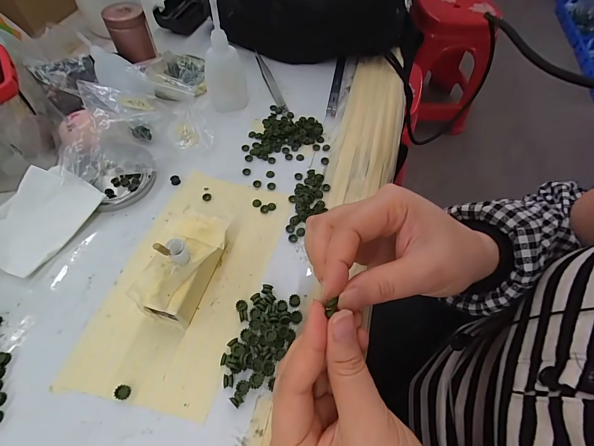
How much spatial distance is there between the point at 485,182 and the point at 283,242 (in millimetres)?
1896

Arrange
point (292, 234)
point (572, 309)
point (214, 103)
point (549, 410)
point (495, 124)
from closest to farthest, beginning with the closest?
1. point (549, 410)
2. point (572, 309)
3. point (292, 234)
4. point (214, 103)
5. point (495, 124)

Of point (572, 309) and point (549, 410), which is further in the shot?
point (572, 309)

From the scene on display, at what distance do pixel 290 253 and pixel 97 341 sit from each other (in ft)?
0.516

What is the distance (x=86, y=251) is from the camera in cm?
26.5

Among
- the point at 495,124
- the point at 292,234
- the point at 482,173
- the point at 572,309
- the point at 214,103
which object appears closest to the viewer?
the point at 572,309

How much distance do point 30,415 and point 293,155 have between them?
11.29 inches

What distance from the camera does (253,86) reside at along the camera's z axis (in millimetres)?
385

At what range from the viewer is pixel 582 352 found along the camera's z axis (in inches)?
7.03

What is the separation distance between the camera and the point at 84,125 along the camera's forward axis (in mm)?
313

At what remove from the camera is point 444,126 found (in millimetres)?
1506

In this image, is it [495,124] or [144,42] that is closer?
[144,42]

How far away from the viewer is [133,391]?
21.2cm

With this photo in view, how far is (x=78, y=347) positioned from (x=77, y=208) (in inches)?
4.68

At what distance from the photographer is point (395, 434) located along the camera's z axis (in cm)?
14.8

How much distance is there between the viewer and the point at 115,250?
0.269 meters

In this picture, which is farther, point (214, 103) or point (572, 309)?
point (214, 103)

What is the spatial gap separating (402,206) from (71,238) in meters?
0.267

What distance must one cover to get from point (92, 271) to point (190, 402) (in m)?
0.132

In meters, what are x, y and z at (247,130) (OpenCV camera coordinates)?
(-0.054, -0.102, 0.350)

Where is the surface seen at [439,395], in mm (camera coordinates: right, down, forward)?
(138, 167, 306)

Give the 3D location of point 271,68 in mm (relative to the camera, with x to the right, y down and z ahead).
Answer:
(-34, -200, 410)

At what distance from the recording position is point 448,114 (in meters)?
1.388
